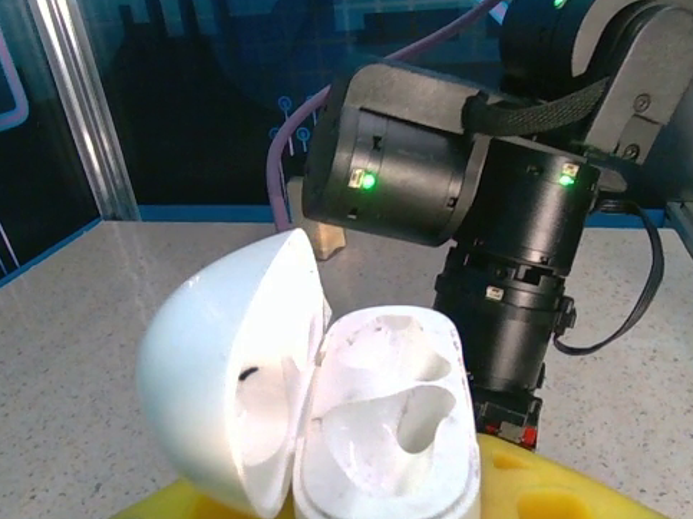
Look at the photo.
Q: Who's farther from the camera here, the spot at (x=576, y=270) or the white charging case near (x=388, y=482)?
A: The spot at (x=576, y=270).
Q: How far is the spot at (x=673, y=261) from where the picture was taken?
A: 50.7 centimeters.
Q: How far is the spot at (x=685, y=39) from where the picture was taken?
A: 18.5 centimeters.
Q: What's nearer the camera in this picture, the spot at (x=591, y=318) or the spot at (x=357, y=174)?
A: The spot at (x=357, y=174).
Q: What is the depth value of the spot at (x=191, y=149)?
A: 76.7 centimeters.
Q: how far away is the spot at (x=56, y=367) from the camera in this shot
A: 47.4 centimeters.
